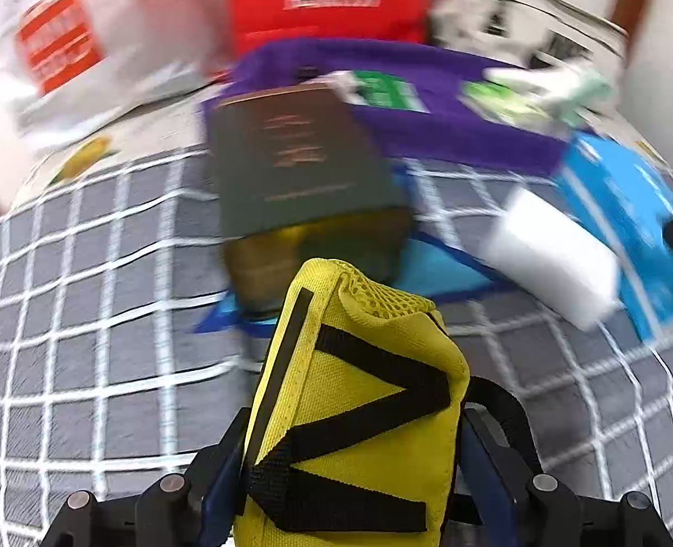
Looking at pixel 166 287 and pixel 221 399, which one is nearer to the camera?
pixel 221 399

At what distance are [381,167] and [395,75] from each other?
0.267 metres

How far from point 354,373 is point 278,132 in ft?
0.384

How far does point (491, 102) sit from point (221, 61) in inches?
12.23

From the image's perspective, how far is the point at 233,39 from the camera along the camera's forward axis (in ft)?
1.110

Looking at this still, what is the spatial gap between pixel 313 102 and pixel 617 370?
232 millimetres

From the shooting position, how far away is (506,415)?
0.101 m

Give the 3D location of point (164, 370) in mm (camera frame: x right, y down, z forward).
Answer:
(-84, 44, 148)

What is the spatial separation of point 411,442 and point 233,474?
2.16 inches

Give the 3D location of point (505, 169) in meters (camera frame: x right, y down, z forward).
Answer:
(0.131, -0.087, 0.245)

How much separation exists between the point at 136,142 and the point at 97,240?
13.5 centimetres

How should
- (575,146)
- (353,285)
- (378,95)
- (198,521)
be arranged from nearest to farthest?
(198,521)
(353,285)
(575,146)
(378,95)

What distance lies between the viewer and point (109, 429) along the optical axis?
130 millimetres

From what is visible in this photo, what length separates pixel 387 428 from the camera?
9.7 cm

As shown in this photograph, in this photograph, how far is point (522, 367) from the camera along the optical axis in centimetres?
15.0

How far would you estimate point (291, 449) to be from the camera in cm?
8.6

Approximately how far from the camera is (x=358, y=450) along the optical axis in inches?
3.60

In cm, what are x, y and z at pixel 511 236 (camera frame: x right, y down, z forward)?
(9.1, -2.2, 16.4)

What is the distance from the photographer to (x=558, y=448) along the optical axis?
12.4 centimetres

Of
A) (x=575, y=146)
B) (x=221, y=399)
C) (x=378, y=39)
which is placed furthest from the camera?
(x=378, y=39)

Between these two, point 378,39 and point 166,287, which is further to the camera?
point 378,39

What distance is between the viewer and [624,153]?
0.191 meters

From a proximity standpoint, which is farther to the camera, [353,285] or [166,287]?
[166,287]
